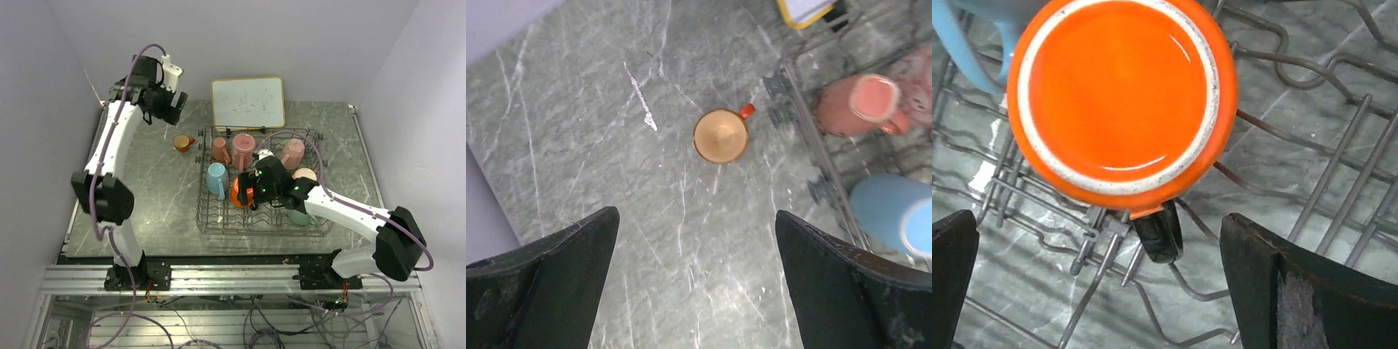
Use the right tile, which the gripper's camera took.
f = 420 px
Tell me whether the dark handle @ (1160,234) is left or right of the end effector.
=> right
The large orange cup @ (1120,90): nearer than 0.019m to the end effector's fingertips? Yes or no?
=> no
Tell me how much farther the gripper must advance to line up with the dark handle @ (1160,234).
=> 0.6cm
